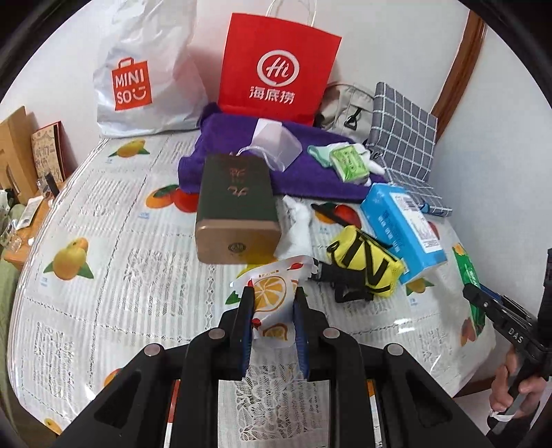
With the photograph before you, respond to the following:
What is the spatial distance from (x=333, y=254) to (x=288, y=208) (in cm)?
9.5

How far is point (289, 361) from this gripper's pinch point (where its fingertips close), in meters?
0.10

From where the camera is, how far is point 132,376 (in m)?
0.05

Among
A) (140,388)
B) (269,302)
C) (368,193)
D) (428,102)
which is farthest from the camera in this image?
(428,102)

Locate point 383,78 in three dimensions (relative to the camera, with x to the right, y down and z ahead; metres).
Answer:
(0.332, -0.482, 0.433)

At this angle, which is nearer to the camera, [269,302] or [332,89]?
[269,302]

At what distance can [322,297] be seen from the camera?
229 mm

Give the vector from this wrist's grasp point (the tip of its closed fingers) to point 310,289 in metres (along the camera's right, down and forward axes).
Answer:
(0.043, 0.022, 0.101)

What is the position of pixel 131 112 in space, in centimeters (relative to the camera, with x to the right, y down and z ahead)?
(-26.0, -23.6, 27.5)

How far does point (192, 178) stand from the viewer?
261 millimetres

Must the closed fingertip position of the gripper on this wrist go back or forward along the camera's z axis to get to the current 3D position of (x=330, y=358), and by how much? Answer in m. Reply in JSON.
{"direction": "back", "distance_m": 0.065}

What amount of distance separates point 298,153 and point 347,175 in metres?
0.10

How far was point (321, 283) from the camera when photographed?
9.44 inches

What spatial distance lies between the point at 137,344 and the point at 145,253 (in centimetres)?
10.2

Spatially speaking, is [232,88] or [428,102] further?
[428,102]

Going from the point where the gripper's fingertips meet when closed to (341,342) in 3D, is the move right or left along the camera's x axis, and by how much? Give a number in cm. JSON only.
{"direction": "right", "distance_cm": 2.5}

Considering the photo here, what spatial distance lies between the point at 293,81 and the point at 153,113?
288 mm

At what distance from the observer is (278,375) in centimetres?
16.8

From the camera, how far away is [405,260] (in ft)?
0.84

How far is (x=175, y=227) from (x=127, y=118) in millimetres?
277

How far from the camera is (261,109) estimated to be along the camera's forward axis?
1.325 ft

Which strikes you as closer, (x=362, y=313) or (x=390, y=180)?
(x=362, y=313)

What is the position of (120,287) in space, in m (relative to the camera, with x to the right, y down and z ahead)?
(-0.160, 0.050, 0.178)

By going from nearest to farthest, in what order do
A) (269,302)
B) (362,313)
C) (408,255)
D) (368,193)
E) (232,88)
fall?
(269,302) < (362,313) < (408,255) < (368,193) < (232,88)

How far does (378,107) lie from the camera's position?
368mm

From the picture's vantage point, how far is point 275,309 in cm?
10.8

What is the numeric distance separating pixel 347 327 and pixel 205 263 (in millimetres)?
172
